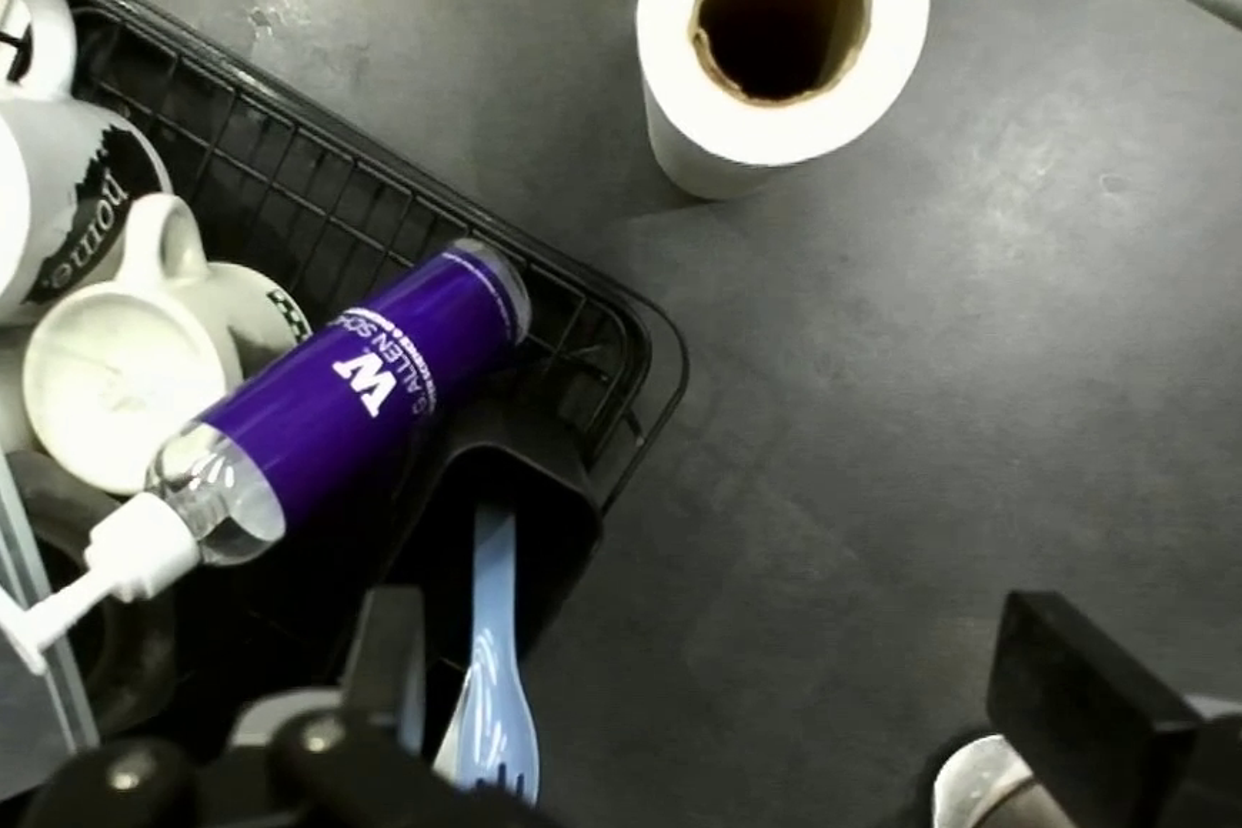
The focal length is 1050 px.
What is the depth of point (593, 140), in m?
0.450
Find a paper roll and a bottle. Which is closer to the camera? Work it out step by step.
Paper roll: at (774, 73), depth ~ 27.2 cm
Bottle: at (279, 444), depth ~ 30.6 cm
Comparison: 27.2 < 30.6
Closer to the camera: paper roll
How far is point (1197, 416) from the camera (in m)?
0.442
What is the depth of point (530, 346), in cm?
44.6
